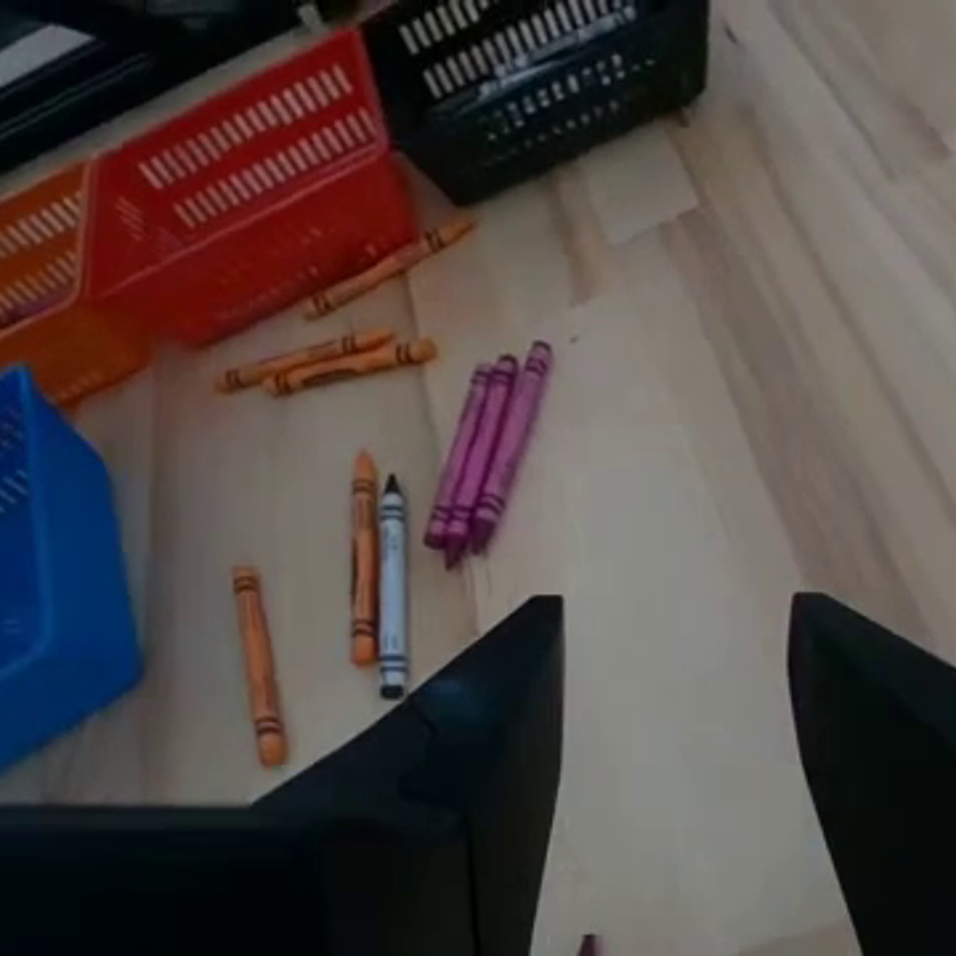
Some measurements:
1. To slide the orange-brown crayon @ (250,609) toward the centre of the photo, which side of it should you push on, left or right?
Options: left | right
left
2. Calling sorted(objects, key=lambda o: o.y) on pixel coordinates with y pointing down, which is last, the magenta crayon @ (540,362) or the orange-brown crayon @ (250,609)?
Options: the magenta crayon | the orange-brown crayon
the orange-brown crayon
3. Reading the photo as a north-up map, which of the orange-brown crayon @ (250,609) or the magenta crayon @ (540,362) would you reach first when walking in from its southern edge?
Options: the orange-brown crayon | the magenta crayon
the orange-brown crayon
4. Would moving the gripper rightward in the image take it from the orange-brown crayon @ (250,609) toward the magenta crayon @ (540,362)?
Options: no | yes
yes
